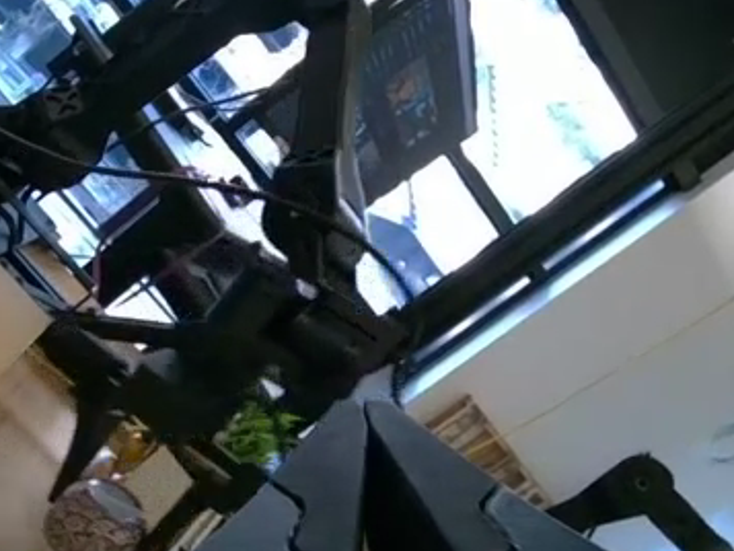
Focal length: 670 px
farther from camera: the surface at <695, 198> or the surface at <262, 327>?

surface at <695, 198>

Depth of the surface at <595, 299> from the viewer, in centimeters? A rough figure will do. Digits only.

341

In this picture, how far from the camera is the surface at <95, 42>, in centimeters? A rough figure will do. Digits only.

59

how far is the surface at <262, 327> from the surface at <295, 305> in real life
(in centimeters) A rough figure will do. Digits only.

3

